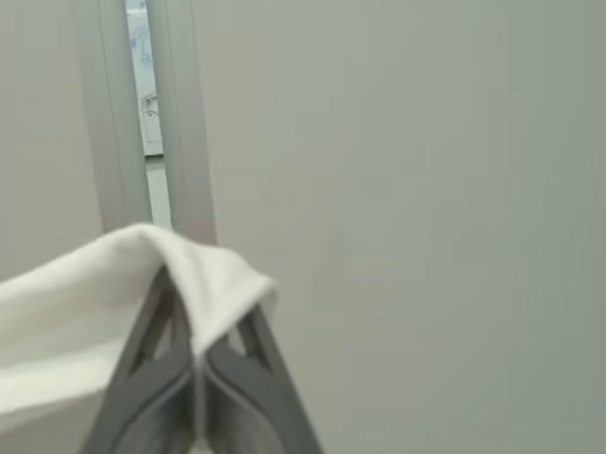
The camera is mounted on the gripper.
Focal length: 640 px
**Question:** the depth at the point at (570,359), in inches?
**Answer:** approximately 19.8 in

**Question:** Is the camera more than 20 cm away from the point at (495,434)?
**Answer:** yep

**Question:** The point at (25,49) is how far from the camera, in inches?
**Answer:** approximately 17.8 in

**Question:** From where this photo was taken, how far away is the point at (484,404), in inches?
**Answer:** approximately 19.9 in

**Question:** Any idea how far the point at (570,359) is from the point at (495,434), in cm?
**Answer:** approximately 7.7 cm

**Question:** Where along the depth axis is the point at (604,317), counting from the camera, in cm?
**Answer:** approximately 50.1 cm

